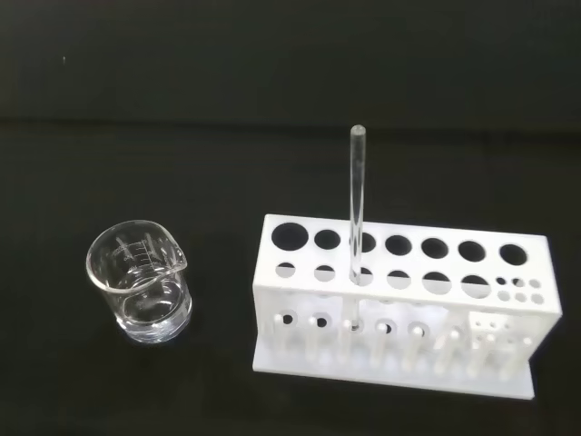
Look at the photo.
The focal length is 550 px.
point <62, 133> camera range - 65 cm
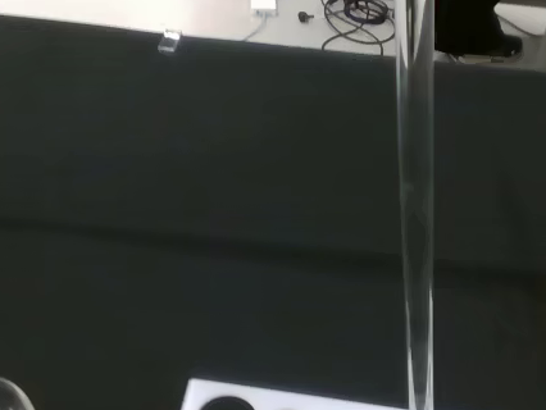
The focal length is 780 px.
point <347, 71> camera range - 84 cm
